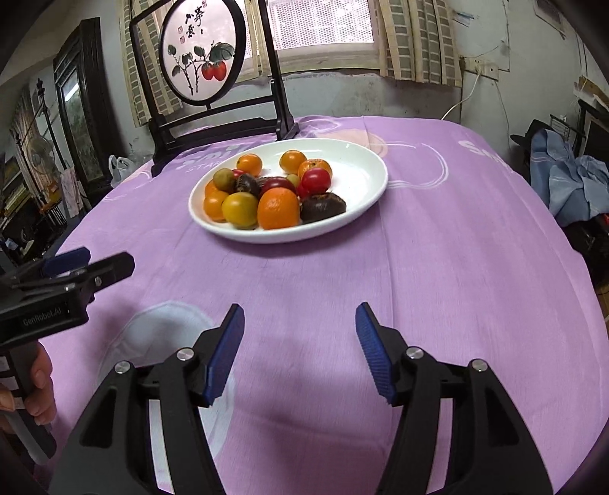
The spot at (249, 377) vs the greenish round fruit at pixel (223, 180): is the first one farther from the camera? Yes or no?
No

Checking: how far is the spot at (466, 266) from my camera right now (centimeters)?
17.1 cm, roughly.

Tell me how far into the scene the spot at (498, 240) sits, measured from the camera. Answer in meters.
Looks like 0.180 m.

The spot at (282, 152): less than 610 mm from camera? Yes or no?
Yes

